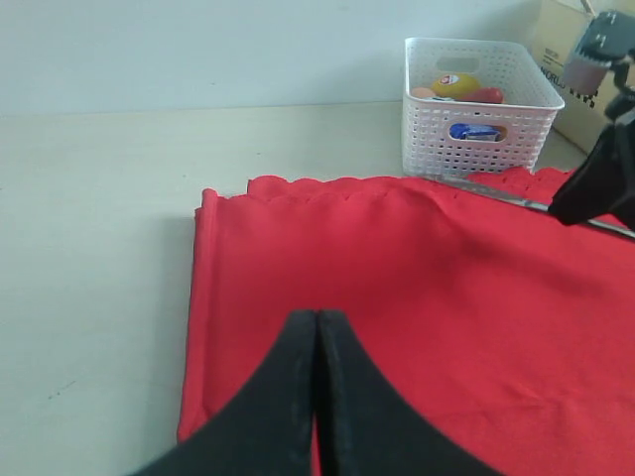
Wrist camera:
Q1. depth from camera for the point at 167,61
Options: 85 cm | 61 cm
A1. 61 cm

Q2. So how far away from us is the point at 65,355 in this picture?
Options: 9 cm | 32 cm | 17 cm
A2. 32 cm

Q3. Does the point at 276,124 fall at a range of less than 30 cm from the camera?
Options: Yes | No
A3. No

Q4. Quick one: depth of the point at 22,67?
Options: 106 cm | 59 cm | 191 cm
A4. 59 cm

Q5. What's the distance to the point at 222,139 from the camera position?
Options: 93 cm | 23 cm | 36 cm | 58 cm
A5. 58 cm

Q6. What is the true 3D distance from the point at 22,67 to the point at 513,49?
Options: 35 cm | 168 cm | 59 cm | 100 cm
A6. 59 cm

